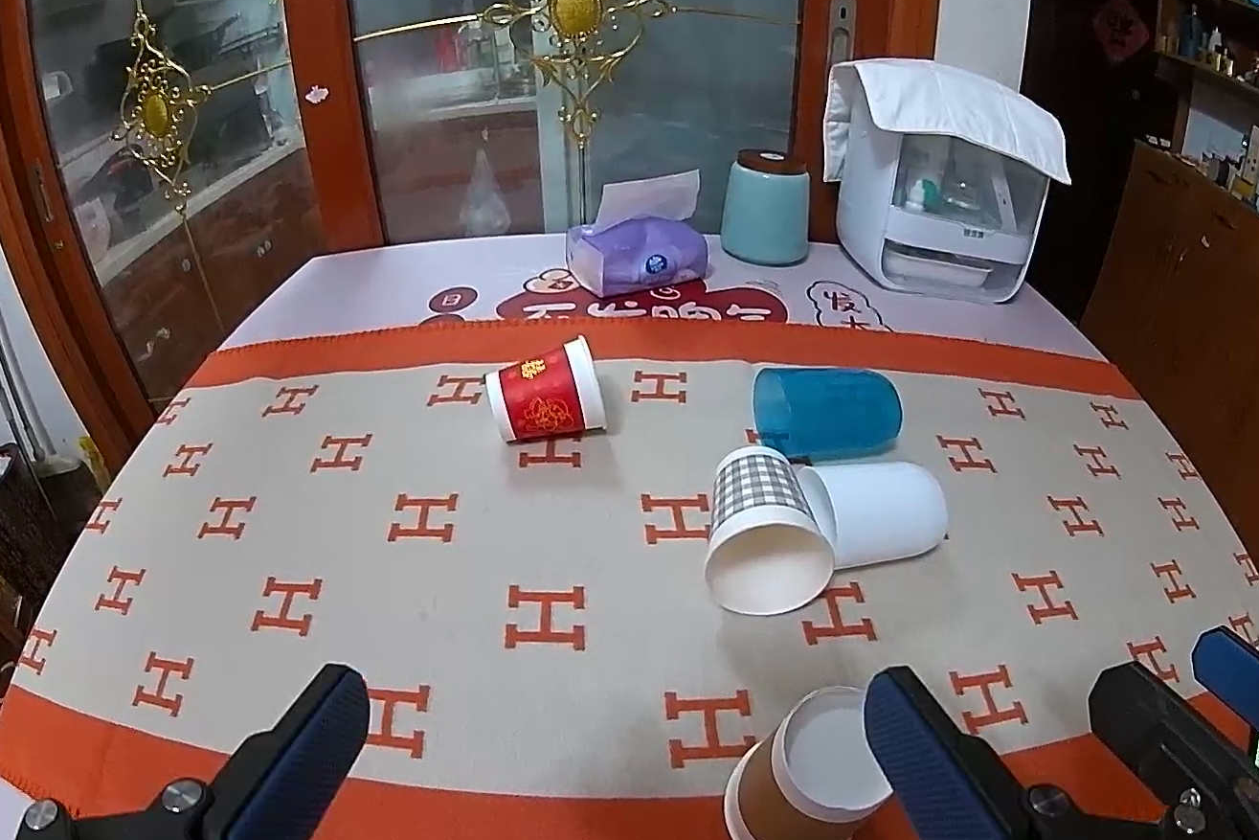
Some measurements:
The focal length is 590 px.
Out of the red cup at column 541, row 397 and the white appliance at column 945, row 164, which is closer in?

The red cup

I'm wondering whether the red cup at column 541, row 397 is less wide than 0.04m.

Nope

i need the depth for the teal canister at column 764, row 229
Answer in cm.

Approx. 64.5cm

